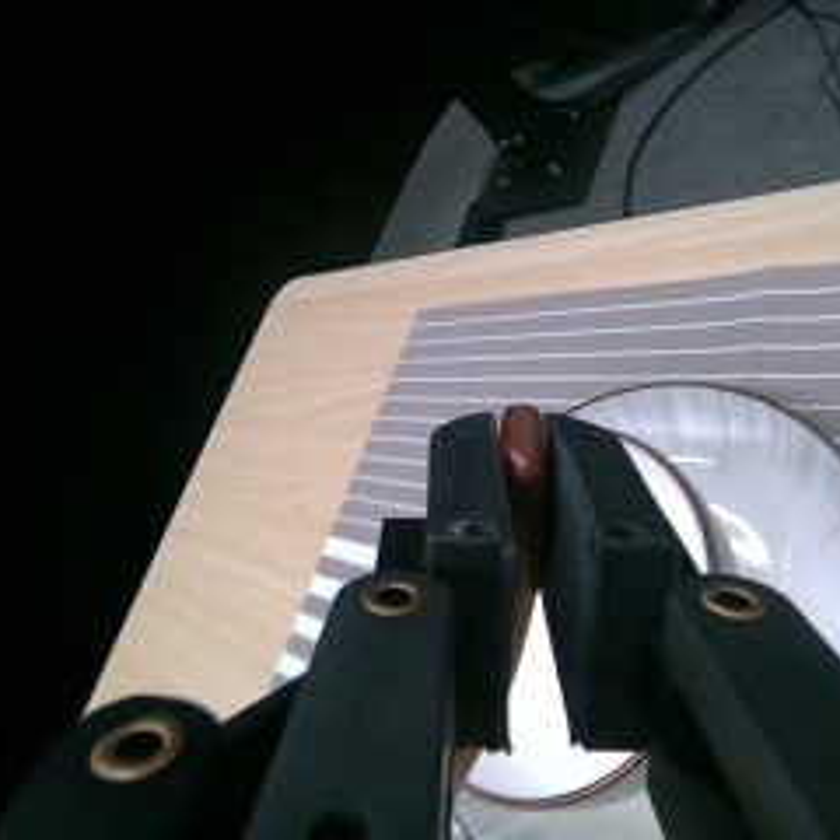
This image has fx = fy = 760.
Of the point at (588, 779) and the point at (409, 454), the point at (409, 454) is lower.
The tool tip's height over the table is 18.4 centimeters.
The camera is 26.3 centimeters above the table.
